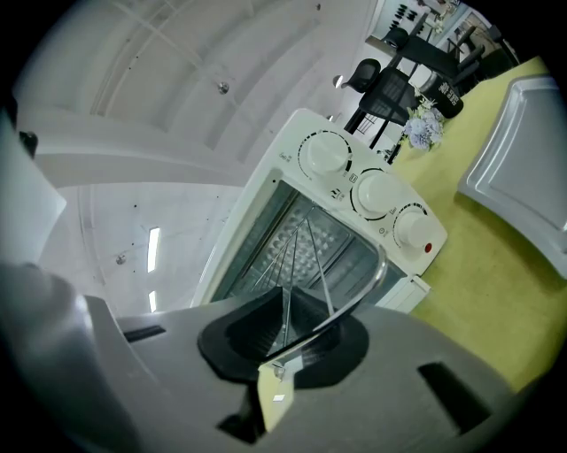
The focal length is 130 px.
Looking at this photo, is the surface at (228,134) or the surface at (402,230) farther from where the picture was taken? Reply in plain English. The surface at (228,134), I'd say.
is the toaster oven located at (265,191) closer than 4 inches to the camera no
What distance separates the surface at (306,268) from the camera? Reply in plain English. Somewhere near 17 inches.
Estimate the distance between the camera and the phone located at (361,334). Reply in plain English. I don't see any phone in this image.
